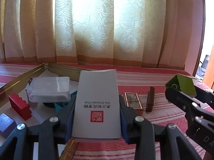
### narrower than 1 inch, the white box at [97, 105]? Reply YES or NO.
NO

